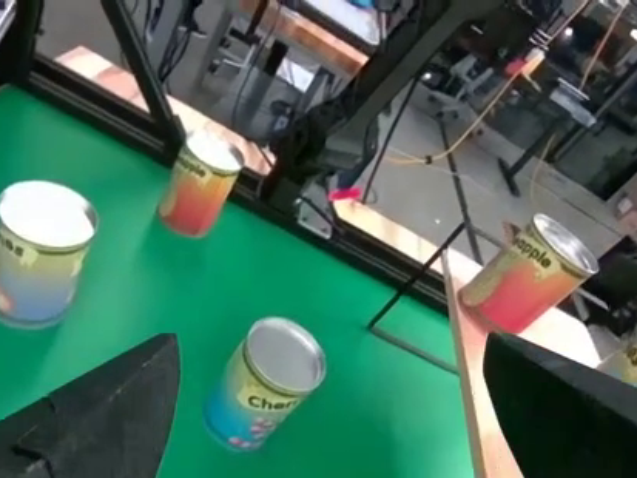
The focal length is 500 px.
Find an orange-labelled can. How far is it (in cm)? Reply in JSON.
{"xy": [542, 267], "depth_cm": 41.0}
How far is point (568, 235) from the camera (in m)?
0.451
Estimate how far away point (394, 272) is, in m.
0.742
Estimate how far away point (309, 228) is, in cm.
70.0
